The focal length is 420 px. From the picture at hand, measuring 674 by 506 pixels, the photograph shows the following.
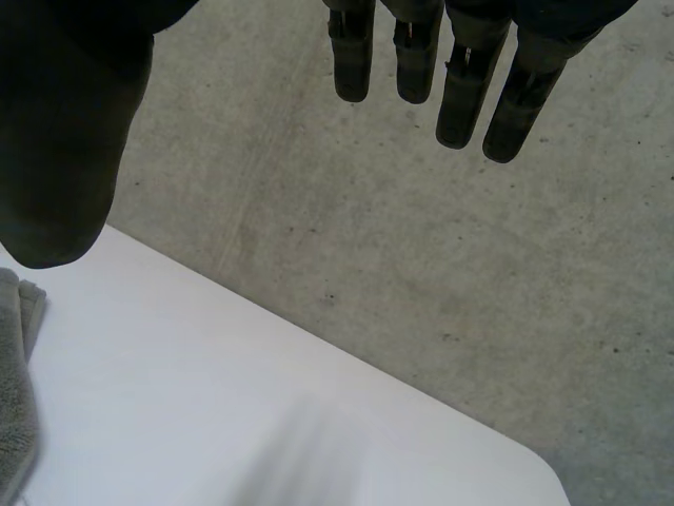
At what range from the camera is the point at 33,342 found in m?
0.431

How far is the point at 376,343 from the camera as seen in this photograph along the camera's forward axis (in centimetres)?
71.5

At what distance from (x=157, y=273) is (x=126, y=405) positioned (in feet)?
1.069

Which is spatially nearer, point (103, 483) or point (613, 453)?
point (103, 483)

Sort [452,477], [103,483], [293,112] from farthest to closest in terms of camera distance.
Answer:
[293,112] → [452,477] → [103,483]

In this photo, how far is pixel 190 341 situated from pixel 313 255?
252 mm

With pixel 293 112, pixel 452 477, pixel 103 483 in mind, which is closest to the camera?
pixel 103 483

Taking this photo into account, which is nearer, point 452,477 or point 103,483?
point 103,483

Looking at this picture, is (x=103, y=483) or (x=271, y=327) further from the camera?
(x=271, y=327)

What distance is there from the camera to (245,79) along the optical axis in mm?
699

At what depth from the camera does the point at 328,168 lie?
690 millimetres

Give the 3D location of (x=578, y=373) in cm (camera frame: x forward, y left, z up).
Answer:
(64.8, -38.7, -19.6)

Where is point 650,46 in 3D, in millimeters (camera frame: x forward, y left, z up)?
(565, -435, 278)

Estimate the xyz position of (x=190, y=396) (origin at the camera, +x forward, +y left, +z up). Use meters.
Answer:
(0.458, 0.159, -0.163)

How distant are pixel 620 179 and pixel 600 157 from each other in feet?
0.141

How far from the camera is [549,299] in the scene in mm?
642

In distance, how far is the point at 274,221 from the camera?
2.380ft

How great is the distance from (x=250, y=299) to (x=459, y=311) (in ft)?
1.202

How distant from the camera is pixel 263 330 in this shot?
26.60 inches

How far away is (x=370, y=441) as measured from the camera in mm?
519

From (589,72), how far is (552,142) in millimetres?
106

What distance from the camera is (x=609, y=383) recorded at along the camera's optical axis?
63.9cm

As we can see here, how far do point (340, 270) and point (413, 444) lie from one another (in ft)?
0.955
